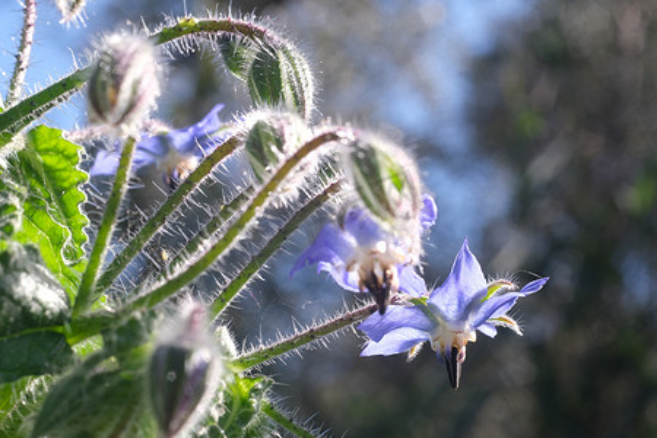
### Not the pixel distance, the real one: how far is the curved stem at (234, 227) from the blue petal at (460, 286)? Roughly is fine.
4 centimetres

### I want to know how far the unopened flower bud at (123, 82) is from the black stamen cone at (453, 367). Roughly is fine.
6 centimetres

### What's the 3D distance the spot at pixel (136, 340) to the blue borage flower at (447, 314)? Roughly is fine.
5 centimetres

